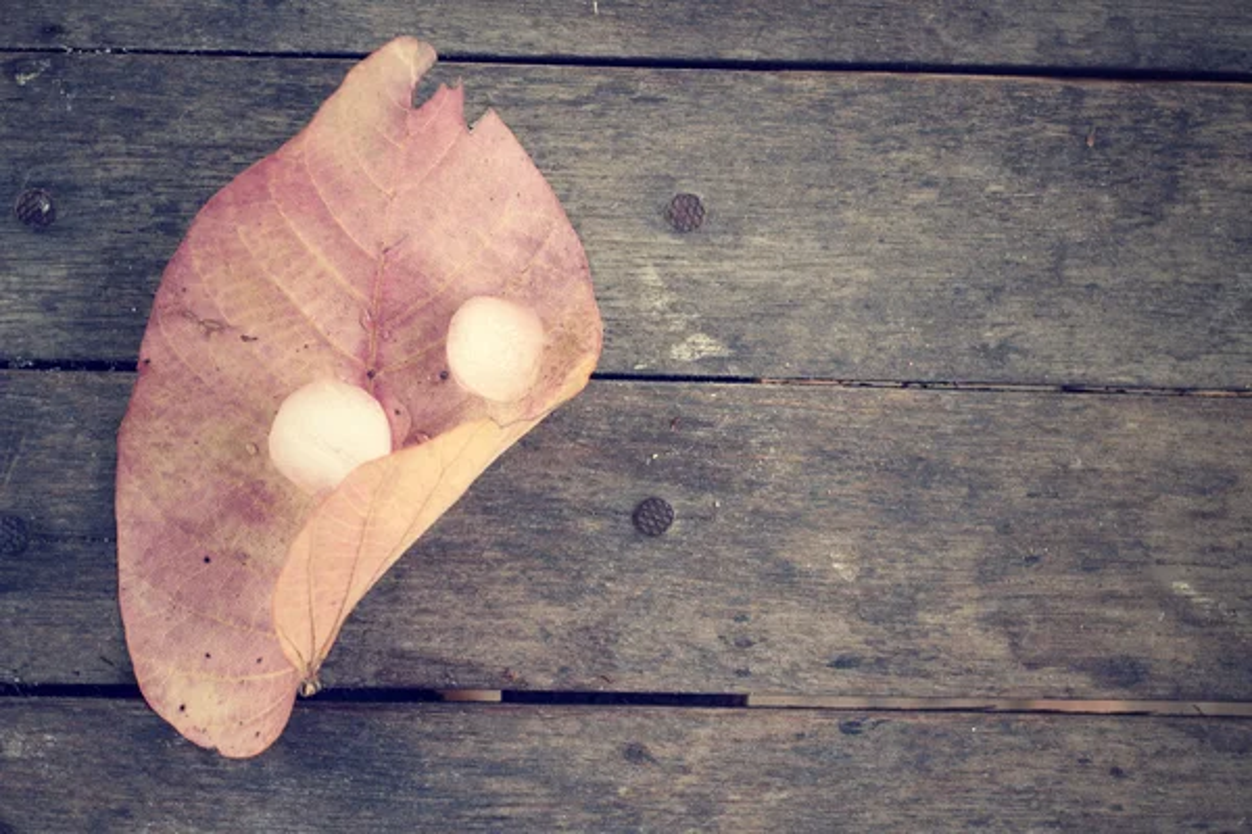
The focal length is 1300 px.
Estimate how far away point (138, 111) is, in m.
0.469
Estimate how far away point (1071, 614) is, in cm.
47.9
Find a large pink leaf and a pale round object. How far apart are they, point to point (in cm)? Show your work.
Large pink leaf: pixel (305, 320), depth ~ 35.9 cm
Pale round object: pixel (326, 434), depth ~ 34.4 cm
Gap in the image plane ~ 3.3 cm
Depth gap = 35.9 - 34.4 = 1.5 cm
Distance = sqrt(gap in the image plane**2 + depth gap**2) = sqrt(3.3**2 + 1.5**2) = 3.6 cm
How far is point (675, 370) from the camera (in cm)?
47.1
